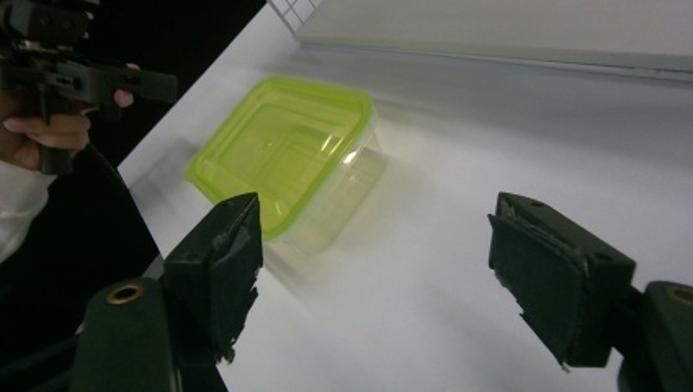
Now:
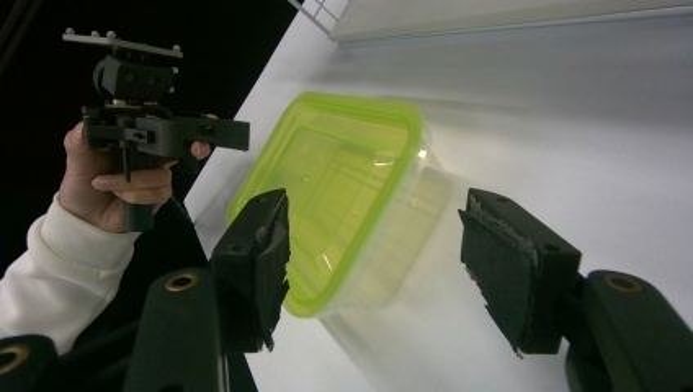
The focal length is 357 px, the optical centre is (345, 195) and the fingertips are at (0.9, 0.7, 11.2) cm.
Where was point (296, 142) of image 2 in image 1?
[257, 119]
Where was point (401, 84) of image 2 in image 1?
[353, 84]
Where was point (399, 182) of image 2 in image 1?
[342, 158]
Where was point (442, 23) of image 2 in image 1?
[392, 42]
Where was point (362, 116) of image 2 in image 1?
[323, 99]
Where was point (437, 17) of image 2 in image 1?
[388, 36]
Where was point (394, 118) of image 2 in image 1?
[351, 103]
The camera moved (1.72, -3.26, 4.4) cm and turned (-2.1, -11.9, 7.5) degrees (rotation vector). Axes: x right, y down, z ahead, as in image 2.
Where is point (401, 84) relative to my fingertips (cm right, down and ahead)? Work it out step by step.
Match in image 1: (353, 84)
Lens distortion: small
Without the rotation = (353, 84) rotated by (2.1, 11.9, -7.5) degrees = (413, 62)
Parallax in y = 62 - 84 = -22 px
Pixels from centre = 62 - 195 = -133 px
Depth = (focal length · move down - pixels from centre · move ahead) / parallax = (357 · (-3.26) - (-133) · 4.4) / (-22) = (-1163.82 - (-585.2)) / (-22) = -578.62 / (-22) = 26.3 cm
Right of the camera = (x - centre x) · depth / focal length = (401 - 345) · 26.3 / 357 = 4.1 cm
Down from the camera = (y - centre y) · depth / focal length = (84 - 195) · 26.3 / 357 = -8.2 cm
Offset = (right, down, depth) - fingertips = (4.1, -8.2, 26.3) - (0.9, 0.7, 11.2) = (3.2, -8.9, 15.1) cm
Between the fingers? no
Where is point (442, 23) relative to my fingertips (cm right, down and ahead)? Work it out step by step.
Match in image 1: (392, 42)
Lens distortion: small
Without the rotation = (392, 42) rotated by (2.1, 11.9, -7.5) degrees = (449, 9)
Parallax in y = 9 - 23 = -14 px
Pixels from centre = 9 - 195 = -186 px
Depth = (focal length · move down - pixels from centre · move ahead) / parallax = (357 · (-3.26) - (-186) · 4.4) / (-14) = (-1163.82 - (-818.4)) / (-14) = -345.42 / (-14) = 24.7 cm
Right of the camera = (x - centre x) · depth / focal length = (442 - 345) · 24.7 / 357 = 6.7 cm
Down from the camera = (y - centre y) · depth / focal length = (23 - 195) · 24.7 / 357 = -11.9 cm
Offset = (right, down, depth) - fingertips = (6.7, -11.9, 24.7) - (0.9, 0.7, 11.2) = (5.8, -12.6, 13.5) cm
Between the fingers? no
